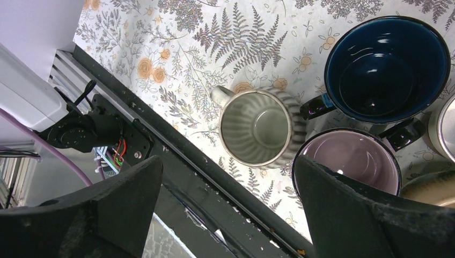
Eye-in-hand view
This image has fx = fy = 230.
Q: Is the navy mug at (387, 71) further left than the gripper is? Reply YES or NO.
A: NO
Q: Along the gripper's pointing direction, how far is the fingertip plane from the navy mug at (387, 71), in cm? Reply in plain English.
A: The fingertips would draw even with the navy mug at (387, 71) after a forward move of 13.2 cm.
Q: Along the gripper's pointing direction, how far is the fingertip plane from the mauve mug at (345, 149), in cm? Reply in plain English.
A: The approach-axis offset between the TCP and the mauve mug at (345, 149) is 7.0 cm.
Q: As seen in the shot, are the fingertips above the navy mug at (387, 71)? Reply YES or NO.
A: NO.
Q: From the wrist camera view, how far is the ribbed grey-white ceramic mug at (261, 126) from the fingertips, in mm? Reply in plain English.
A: The ribbed grey-white ceramic mug at (261, 126) lies roughly 188 mm from the fingertips.
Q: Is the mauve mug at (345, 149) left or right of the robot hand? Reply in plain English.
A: Measured against the claw, the mauve mug at (345, 149) lies right.
